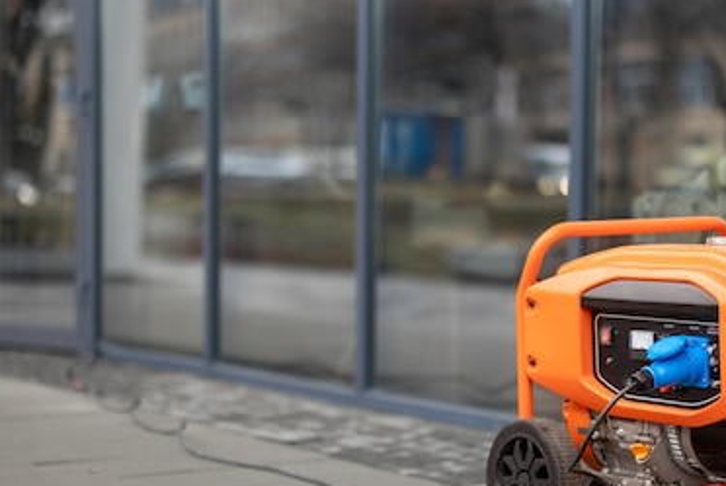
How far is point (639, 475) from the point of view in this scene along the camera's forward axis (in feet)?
18.5

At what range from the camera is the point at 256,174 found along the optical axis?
10.5 m

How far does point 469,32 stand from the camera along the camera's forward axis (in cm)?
1175

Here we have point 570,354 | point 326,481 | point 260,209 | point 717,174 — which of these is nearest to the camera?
point 570,354

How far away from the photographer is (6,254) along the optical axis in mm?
12202

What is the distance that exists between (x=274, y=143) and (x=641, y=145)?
2443mm

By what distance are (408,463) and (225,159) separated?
357 centimetres

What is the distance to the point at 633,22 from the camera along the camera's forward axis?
12.6 m

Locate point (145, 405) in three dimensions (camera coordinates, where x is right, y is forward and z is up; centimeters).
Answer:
(-111, 925, -83)

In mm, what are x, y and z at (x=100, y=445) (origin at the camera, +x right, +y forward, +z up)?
(-1138, 7837, -881)

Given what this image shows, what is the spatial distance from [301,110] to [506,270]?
4.95ft

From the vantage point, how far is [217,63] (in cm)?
1052

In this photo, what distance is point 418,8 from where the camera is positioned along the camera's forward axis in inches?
419

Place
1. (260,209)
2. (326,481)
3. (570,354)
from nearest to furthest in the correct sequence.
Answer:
(570,354)
(326,481)
(260,209)

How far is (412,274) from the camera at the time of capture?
9.61 metres

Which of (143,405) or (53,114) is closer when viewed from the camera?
(143,405)

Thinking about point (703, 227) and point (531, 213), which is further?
point (531, 213)

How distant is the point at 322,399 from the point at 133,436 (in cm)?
156

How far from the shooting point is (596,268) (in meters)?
5.70

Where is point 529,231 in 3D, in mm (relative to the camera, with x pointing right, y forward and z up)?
(908, 9756, 64)

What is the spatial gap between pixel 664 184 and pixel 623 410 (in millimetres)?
3834

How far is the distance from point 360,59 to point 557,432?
404cm

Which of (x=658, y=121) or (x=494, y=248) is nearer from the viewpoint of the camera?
(x=494, y=248)
